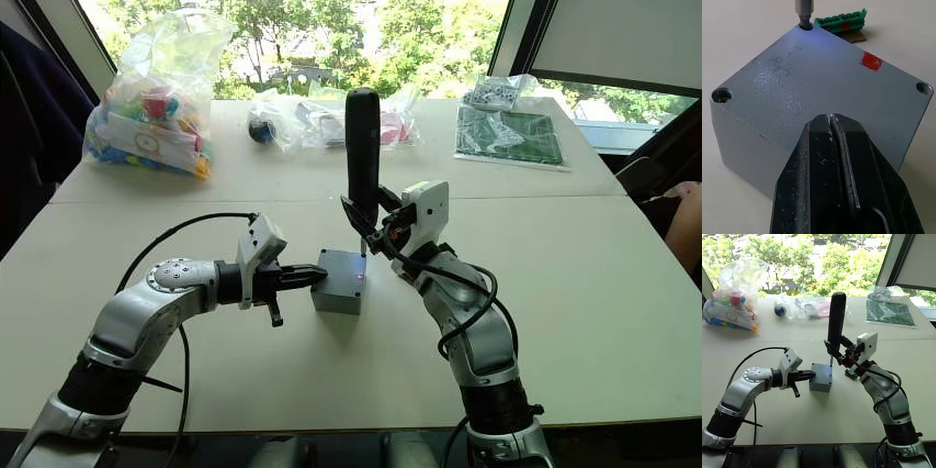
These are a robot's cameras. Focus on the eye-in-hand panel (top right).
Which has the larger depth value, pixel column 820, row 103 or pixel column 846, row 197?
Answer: pixel column 820, row 103
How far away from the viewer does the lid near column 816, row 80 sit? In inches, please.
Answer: 4.7
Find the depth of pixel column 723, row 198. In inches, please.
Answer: 5.3
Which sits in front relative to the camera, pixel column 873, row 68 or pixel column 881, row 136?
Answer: pixel column 881, row 136
